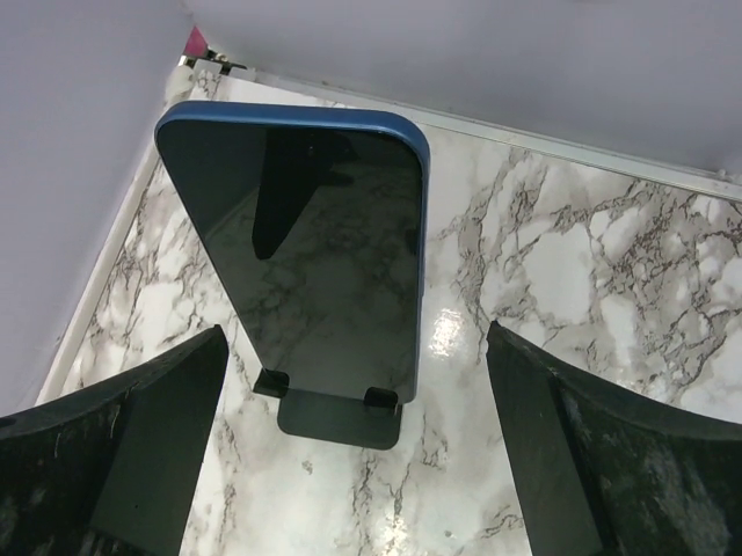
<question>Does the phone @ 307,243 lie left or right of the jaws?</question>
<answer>Left.</answer>
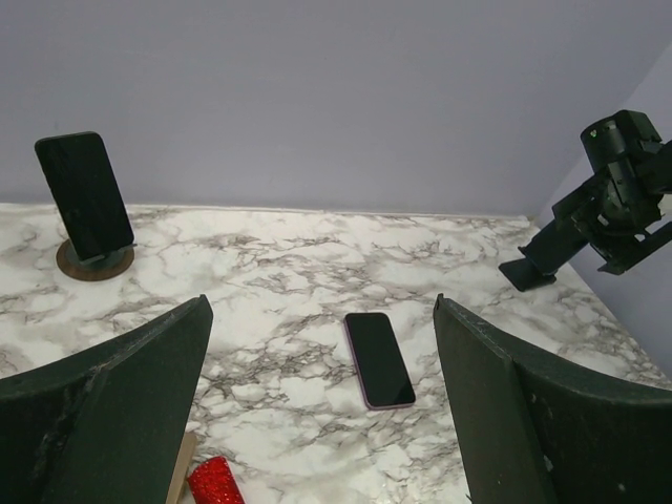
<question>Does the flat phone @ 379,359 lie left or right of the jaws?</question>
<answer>Right.</answer>
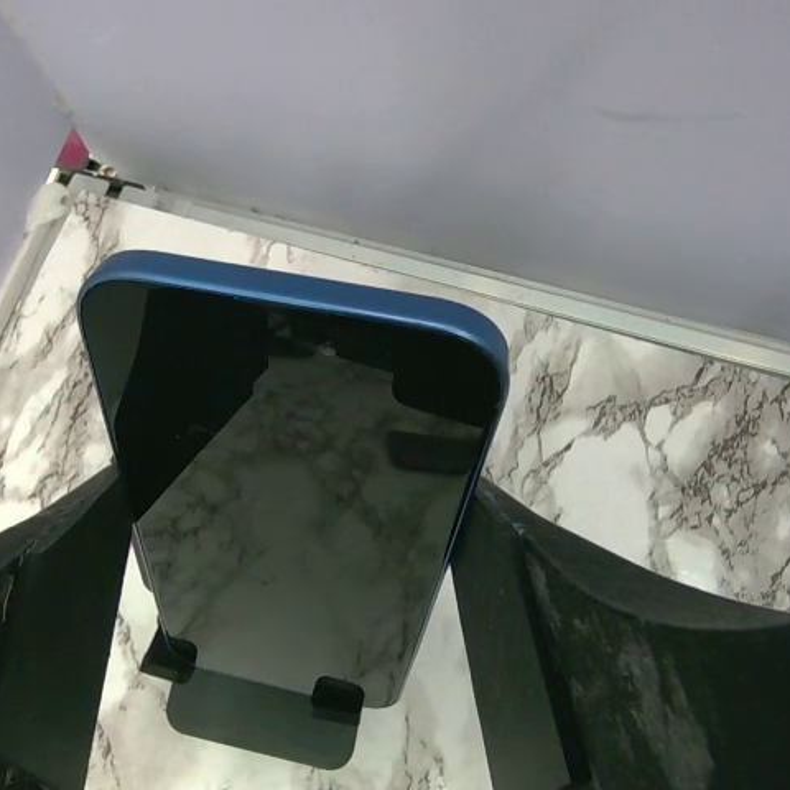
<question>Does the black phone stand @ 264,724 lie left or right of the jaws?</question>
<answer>Left.</answer>
